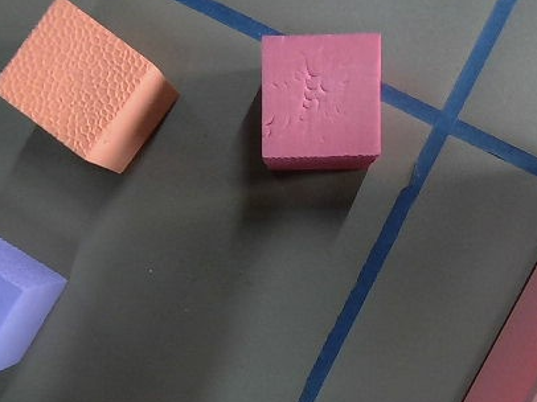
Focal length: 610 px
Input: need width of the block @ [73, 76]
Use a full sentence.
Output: To fit around the block @ [73, 76], the fingers should spread 80 mm.
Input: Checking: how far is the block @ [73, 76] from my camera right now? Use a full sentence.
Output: The block @ [73, 76] has a depth from the camera of 308 mm.
